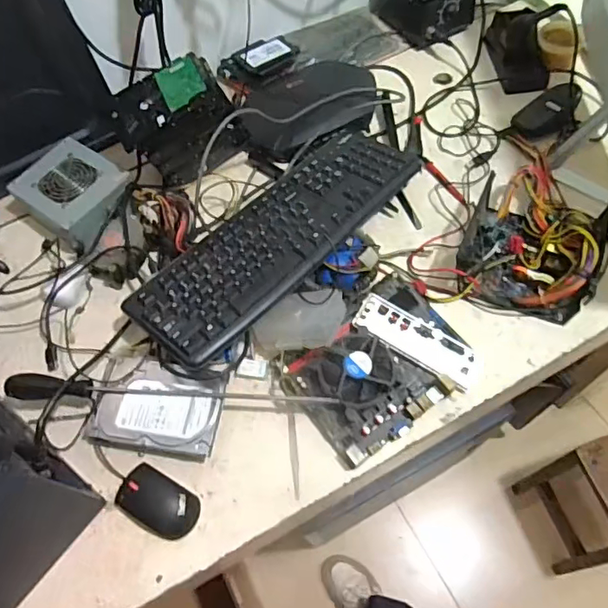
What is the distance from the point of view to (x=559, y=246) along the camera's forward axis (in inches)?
26.09

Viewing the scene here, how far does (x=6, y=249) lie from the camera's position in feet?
2.542

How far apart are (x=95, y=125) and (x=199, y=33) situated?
8.79 inches

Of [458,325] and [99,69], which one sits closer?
[458,325]

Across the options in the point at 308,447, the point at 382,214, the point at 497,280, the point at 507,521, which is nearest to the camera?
the point at 308,447

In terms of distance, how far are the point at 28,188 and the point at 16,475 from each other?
17.51 inches

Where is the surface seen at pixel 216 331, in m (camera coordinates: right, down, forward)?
(-0.101, 0.031, 0.599)

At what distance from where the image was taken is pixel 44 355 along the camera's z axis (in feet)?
2.310

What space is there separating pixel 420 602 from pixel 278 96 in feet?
3.802

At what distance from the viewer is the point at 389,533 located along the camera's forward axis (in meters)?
1.293

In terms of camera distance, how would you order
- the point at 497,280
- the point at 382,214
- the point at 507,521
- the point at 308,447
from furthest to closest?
the point at 507,521 → the point at 382,214 → the point at 497,280 → the point at 308,447

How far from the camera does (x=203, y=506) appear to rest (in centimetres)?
59.9

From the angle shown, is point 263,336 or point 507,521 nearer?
point 263,336

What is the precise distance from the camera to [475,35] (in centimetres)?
88.9

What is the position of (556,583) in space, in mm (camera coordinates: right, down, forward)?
(590, 653, 1214)

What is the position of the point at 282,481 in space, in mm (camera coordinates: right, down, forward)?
(-25, 207, 605)

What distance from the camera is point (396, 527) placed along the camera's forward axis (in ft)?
4.267

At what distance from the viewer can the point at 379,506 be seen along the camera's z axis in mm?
1314

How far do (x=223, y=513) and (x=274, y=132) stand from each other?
1.745 ft

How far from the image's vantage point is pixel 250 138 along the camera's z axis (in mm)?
789

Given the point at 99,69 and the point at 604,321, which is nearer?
the point at 604,321

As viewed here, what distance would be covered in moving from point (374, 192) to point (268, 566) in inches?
38.44

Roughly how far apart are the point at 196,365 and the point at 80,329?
233 mm
